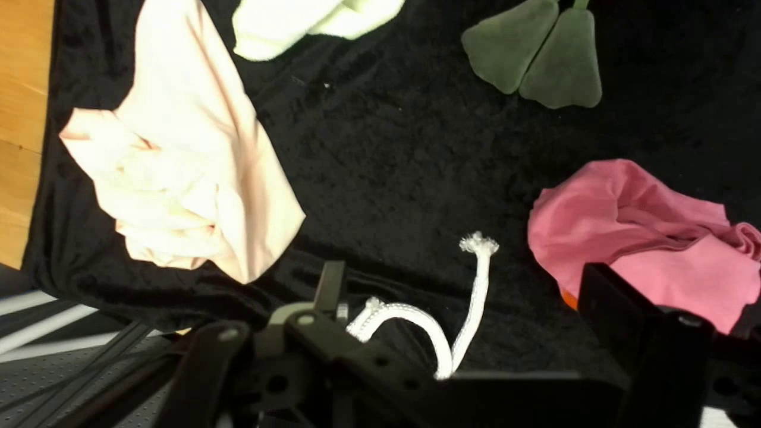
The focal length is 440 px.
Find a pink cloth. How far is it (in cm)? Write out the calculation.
Location: (175, 156)
Opposite edges: (95, 191), (254, 112)
Size in the image = sqrt((254 - 95)^2 + (191 - 112)^2) = 178 px
Real size ≈ 17.5 cm
Depth = focal length * real size / size in the image = 440 * 17.5 / 178 = 43.3 cm
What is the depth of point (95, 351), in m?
1.22
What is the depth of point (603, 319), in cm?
14.3
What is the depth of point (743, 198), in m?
0.36
